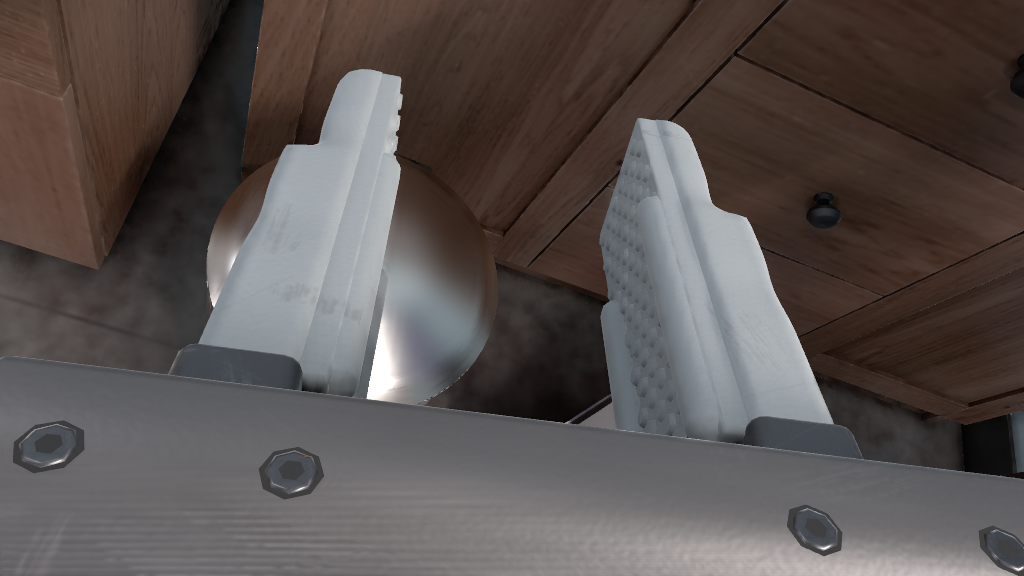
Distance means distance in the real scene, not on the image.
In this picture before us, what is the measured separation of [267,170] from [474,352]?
0.23m

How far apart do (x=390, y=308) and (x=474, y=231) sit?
121mm

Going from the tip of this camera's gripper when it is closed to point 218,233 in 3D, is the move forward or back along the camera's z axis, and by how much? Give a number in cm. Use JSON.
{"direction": "forward", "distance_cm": 48.5}

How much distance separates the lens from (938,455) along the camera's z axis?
133.0cm

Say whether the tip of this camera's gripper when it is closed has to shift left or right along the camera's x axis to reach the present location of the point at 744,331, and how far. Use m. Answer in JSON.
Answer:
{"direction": "right", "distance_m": 0.030}

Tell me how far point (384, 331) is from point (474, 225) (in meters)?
0.14

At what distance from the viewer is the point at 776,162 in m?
0.79

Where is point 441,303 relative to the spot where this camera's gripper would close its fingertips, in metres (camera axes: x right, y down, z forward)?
(-0.059, 0.037, 0.513)

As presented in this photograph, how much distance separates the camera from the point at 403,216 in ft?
2.22

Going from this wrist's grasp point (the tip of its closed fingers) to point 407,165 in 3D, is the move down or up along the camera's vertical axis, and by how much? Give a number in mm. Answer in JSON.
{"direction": "up", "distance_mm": 87}

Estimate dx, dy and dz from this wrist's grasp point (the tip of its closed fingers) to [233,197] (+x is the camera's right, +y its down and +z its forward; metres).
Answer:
(-0.231, -0.051, 0.503)

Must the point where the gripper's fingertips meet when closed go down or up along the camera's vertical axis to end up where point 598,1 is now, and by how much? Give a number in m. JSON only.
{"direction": "up", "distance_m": 0.217}

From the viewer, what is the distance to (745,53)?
0.68 meters

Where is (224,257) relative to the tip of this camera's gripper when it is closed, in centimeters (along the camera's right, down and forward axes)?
(-22.7, 0.0, 47.3)

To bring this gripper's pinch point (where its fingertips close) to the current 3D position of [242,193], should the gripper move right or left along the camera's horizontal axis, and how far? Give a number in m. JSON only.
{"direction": "left", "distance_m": 0.223}

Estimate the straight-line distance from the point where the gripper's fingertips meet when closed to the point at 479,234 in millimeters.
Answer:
571

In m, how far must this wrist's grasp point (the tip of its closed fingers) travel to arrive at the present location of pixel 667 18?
0.57

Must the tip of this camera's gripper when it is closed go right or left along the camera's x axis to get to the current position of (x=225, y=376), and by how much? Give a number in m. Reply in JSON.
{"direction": "left", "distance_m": 0.027}

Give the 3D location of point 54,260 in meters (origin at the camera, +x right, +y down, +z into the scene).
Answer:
(-0.539, -0.032, 0.927)

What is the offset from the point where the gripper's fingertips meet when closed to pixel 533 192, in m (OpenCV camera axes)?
(0.026, -0.089, 0.779)
